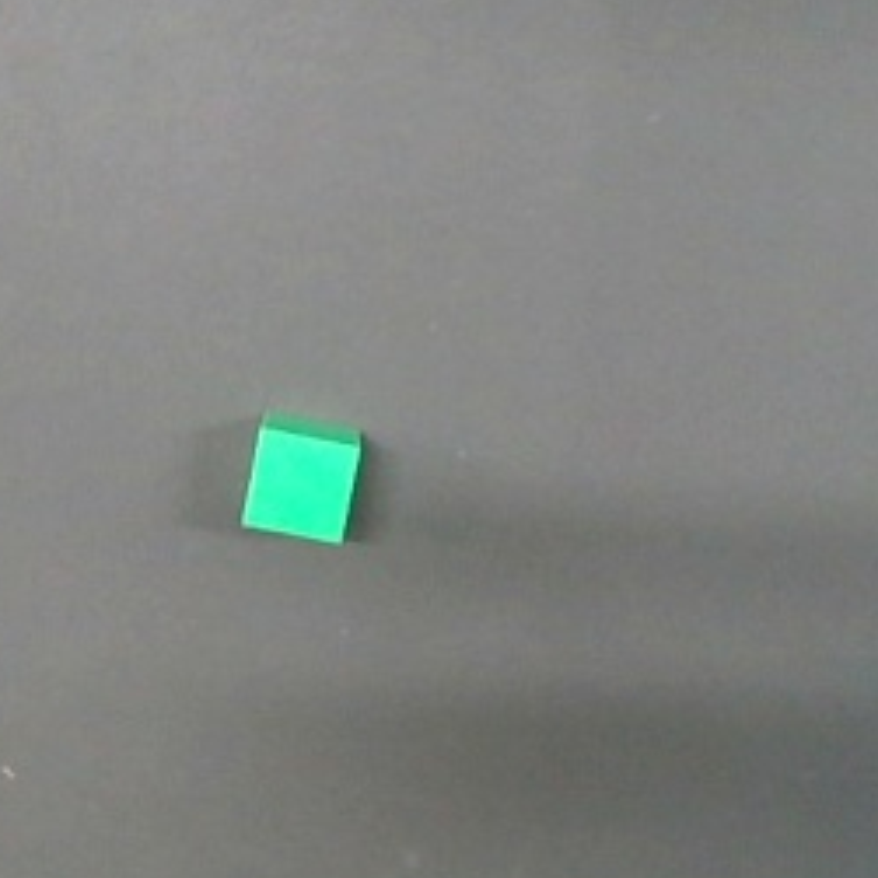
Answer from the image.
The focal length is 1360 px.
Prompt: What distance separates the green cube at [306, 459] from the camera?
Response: 47.3 centimetres

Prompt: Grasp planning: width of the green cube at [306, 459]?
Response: 3.6 centimetres

